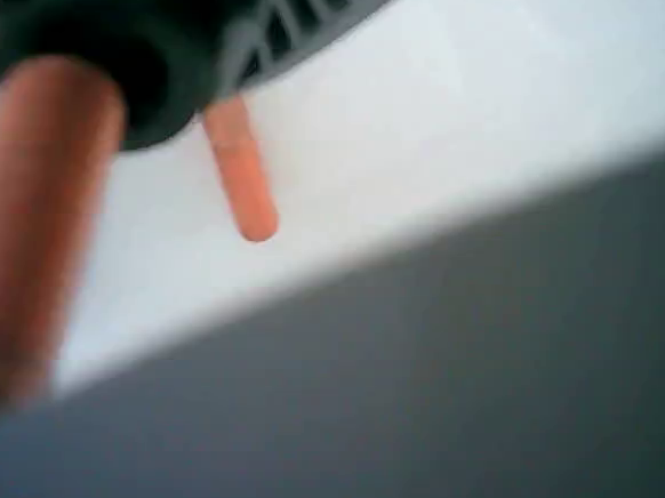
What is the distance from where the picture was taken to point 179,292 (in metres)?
0.25

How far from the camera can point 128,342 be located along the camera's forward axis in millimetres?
238

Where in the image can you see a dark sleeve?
[121, 56]

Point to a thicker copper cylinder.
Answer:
(35, 205)

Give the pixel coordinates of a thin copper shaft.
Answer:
(241,170)

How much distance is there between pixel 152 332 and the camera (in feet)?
0.79

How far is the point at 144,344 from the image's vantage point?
23.6cm
